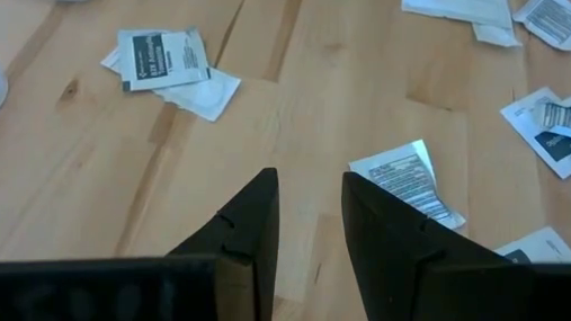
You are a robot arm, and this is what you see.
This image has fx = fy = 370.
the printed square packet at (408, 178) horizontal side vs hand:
right
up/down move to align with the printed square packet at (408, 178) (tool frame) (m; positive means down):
0.051
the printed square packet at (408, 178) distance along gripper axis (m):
0.098
